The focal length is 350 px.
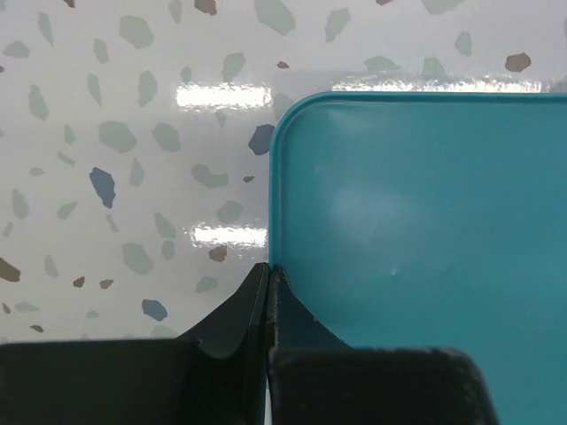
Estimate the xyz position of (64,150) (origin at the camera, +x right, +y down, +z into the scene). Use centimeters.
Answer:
(-11.7, -3.4, 17.8)

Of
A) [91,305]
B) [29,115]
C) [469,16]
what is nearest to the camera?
[469,16]

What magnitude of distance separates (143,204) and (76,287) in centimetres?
6.7

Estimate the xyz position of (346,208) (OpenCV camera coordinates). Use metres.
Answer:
(0.027, -0.003, 0.163)

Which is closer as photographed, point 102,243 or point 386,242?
point 386,242

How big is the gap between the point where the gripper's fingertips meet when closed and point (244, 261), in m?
0.04

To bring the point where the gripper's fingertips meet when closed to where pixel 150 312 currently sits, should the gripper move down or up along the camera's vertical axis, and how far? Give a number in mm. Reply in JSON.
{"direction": "down", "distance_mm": 31}

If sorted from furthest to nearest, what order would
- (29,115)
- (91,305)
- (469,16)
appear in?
1. (91,305)
2. (29,115)
3. (469,16)

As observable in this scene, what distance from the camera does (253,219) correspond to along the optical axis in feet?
0.58

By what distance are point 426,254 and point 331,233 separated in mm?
47

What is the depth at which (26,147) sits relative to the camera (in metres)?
0.18

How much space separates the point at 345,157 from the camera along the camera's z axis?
0.16 meters

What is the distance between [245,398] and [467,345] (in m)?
0.15

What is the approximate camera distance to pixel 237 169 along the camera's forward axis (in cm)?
17.1

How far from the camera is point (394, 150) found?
15.7 centimetres

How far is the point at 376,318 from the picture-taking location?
0.562ft

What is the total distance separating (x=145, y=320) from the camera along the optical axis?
19.6cm

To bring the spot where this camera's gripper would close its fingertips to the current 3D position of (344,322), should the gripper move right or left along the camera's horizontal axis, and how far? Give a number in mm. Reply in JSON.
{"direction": "right", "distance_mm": 36}

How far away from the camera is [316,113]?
15.7 centimetres

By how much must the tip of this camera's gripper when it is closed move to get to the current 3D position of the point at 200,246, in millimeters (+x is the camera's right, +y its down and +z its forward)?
(-39, -8, 34)

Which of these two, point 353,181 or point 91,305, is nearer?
point 353,181

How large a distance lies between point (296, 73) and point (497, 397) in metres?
0.19

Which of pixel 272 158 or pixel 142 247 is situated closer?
pixel 272 158

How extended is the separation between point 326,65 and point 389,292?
0.365 feet

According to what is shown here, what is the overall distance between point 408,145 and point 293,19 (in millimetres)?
76

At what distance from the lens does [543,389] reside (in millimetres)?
176

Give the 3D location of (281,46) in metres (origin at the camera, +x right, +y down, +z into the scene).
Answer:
(-0.004, -0.077, 0.156)
